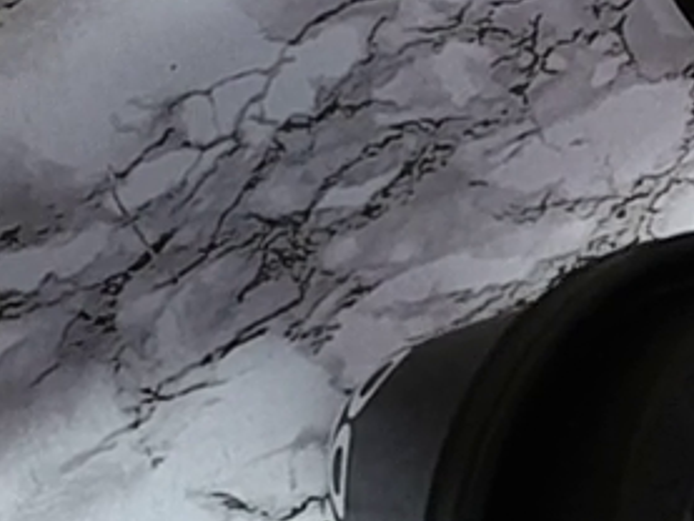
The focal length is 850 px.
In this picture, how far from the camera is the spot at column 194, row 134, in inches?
~7.7 inches
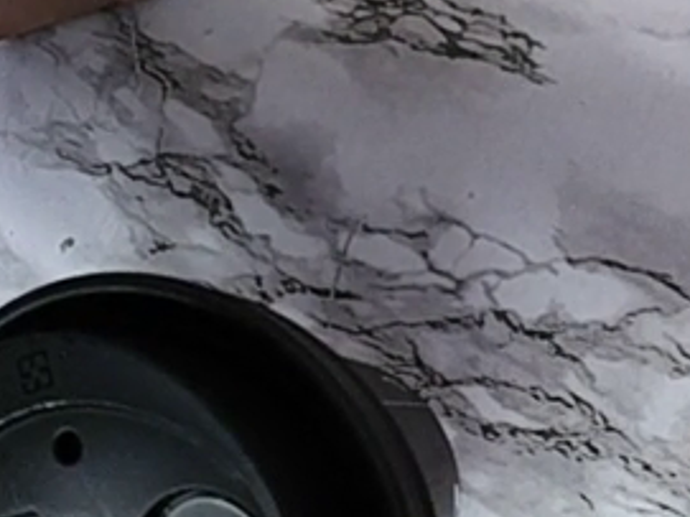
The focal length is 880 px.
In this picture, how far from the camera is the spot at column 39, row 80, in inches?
~10.4 inches
